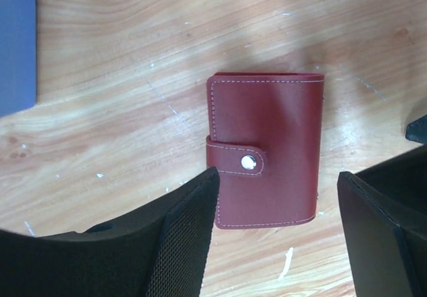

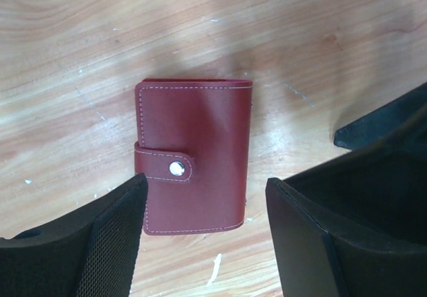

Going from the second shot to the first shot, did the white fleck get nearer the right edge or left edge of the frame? right edge
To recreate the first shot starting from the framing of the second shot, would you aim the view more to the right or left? left
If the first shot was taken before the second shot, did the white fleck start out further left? no
